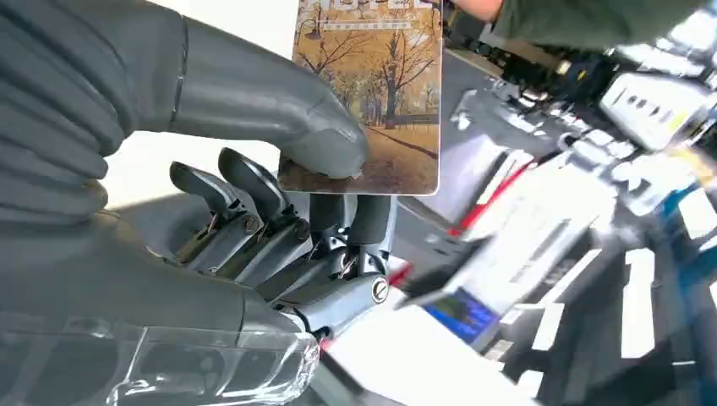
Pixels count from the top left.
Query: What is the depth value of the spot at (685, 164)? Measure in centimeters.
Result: It's 167.9 cm away.
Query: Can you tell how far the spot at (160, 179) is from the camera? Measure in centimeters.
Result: Approximately 41.1 cm.
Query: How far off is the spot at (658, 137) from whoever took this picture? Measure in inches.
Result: About 66.1 in from the camera.
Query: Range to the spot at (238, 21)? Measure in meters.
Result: It's about 0.368 m away.
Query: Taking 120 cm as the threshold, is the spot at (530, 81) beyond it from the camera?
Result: Yes.
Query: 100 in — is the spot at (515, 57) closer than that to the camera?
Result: Yes.
